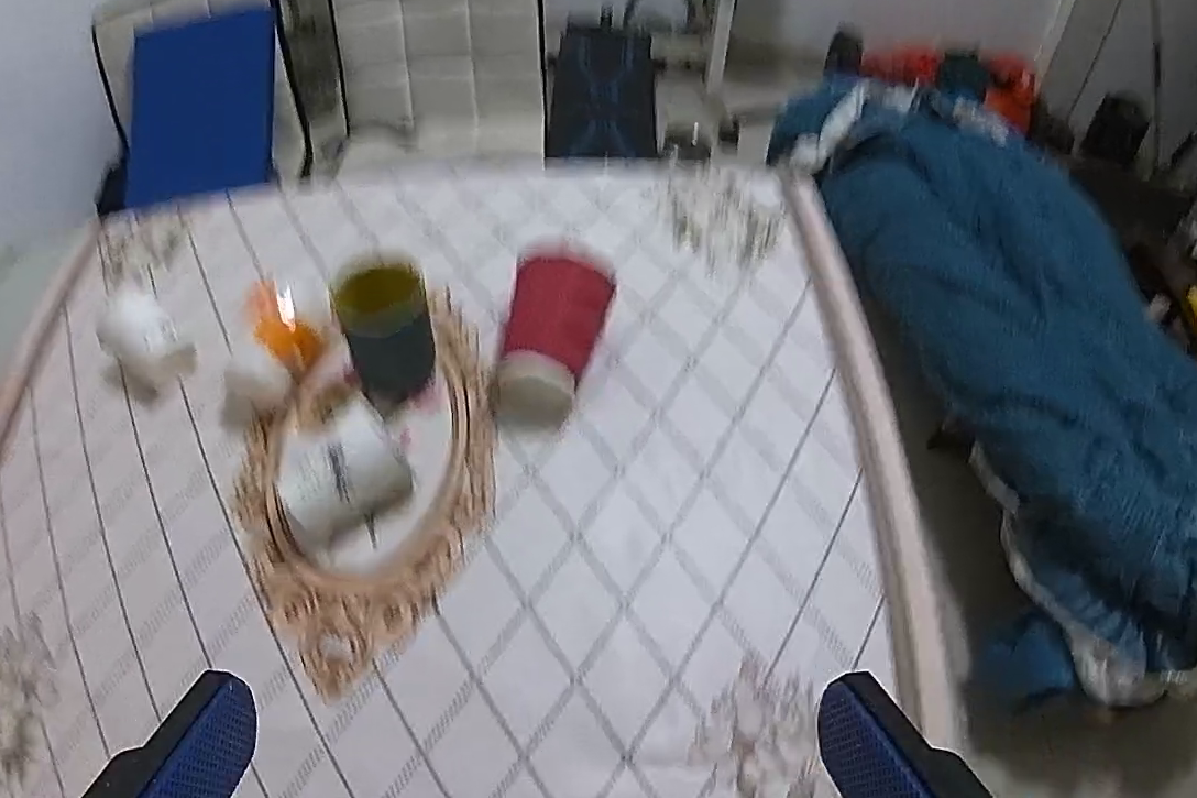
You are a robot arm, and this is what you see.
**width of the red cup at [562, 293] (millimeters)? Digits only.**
73

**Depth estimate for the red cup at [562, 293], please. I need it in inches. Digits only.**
20.4

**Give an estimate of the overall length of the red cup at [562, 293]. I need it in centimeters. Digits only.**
14.0

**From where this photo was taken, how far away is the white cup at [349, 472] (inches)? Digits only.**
18.2

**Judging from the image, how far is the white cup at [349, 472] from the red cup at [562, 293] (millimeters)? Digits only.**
215

